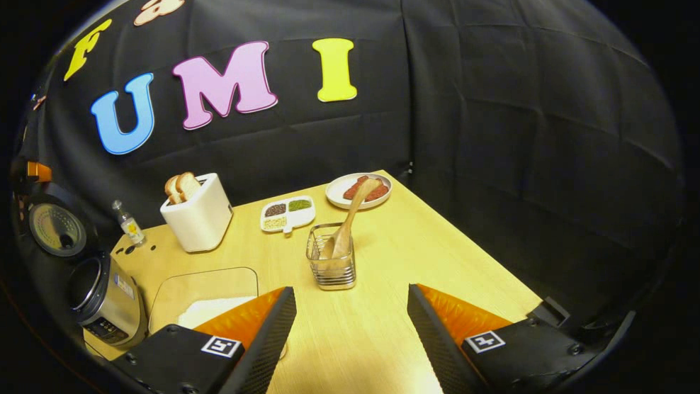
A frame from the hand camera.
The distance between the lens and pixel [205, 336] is 6.4 cm.
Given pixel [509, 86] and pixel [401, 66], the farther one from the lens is pixel [401, 66].
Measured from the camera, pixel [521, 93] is 51.1 cm away.
